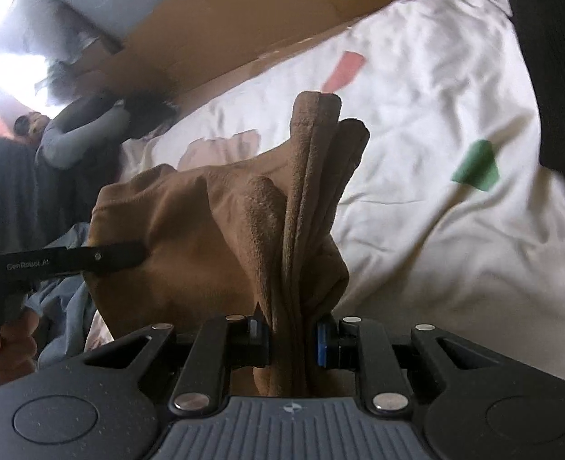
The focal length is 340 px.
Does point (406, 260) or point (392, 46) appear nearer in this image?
point (406, 260)

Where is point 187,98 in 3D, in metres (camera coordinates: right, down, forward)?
(-0.233, -0.318, 0.763)

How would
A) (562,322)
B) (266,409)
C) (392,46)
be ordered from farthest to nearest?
(392,46) > (562,322) > (266,409)

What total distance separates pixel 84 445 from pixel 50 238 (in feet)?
2.95

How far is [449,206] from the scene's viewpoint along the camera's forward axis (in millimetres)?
230

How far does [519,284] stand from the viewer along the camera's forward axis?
176mm

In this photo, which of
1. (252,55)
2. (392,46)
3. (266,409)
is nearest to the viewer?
(266,409)

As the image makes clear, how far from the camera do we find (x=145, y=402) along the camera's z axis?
5.4 cm

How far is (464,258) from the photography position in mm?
207

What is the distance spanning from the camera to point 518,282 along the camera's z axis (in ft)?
0.58

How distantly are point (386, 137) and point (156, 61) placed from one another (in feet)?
2.08

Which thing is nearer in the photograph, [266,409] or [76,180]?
[266,409]

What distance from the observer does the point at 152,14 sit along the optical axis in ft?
1.78

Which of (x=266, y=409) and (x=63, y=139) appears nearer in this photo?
(x=266, y=409)

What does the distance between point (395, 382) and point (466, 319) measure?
0.550ft

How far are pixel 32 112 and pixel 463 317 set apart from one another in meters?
1.10

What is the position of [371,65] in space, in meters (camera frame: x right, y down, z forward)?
(0.101, -0.189, 0.349)

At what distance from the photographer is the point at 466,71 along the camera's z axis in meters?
0.26

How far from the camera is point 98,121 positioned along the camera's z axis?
714 millimetres

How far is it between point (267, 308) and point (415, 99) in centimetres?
26.7

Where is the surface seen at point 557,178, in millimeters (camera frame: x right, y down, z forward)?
(185, -34, 172)

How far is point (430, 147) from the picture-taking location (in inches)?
10.17

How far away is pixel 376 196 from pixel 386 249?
53mm
